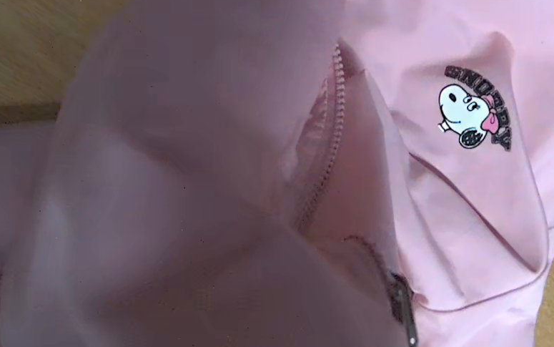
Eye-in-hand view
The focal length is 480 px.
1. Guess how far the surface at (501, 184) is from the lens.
26.8 centimeters
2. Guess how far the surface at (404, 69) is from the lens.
27.1 centimeters
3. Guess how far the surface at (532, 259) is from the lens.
26.8 centimeters
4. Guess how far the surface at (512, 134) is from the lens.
26.1 centimeters
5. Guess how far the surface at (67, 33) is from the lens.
25.6 centimeters
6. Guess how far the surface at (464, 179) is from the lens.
26.7 centimeters
